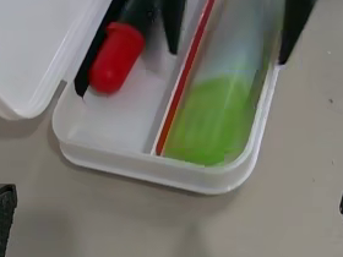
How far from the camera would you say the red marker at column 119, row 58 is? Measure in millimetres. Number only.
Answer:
230
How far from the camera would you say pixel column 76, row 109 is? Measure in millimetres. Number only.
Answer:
227
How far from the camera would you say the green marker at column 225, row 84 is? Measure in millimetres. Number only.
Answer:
214
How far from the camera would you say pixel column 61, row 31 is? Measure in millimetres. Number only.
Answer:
229
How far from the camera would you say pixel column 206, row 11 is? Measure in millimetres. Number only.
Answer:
247
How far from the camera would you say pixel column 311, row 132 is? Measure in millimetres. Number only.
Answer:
214
